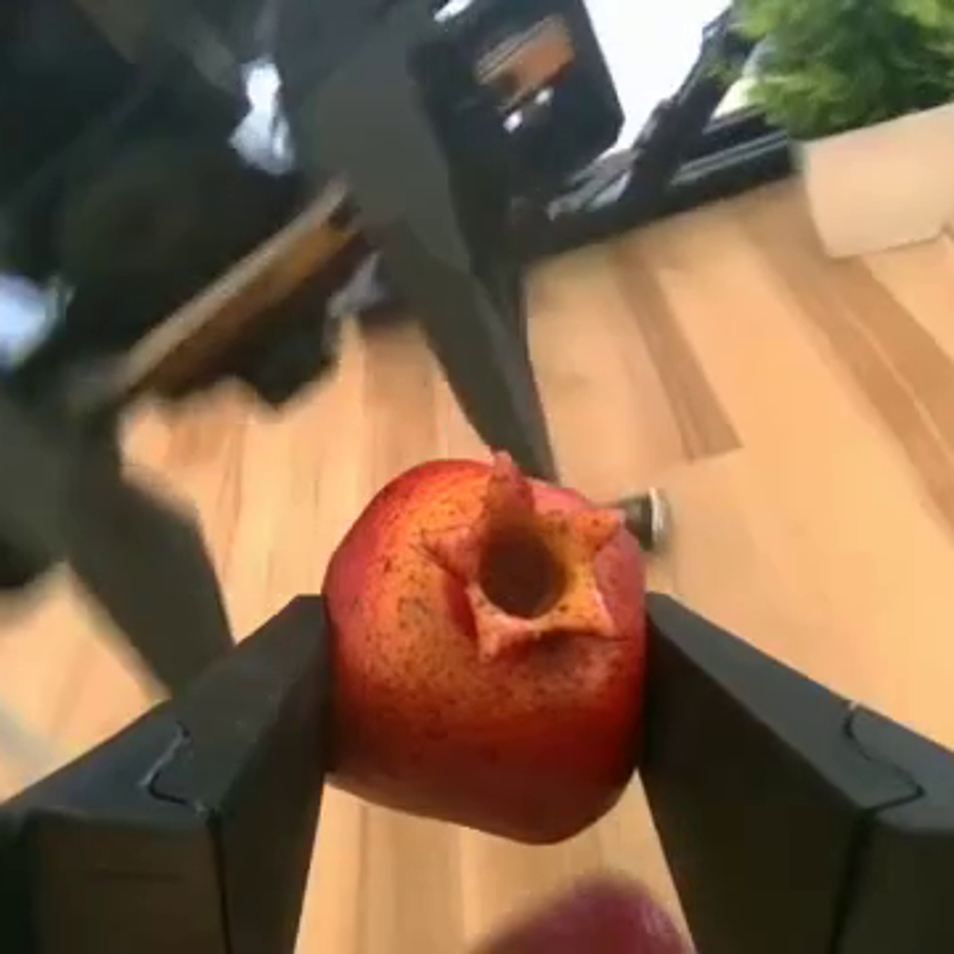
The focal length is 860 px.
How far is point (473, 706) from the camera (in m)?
0.088
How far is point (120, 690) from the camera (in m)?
0.387
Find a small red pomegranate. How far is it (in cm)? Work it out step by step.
Pixel: (486, 581)
Edge pixels: (479, 465), (492, 831)
Span in the image = sqrt((492 - 479)^2 + (831 - 465)^2) = 366 px
True span: about 4.1 cm
Distance from the camera = focal length * true span / span in the image = 860 * 4.1 / 366 = 9.6 cm
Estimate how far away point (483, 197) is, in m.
0.148
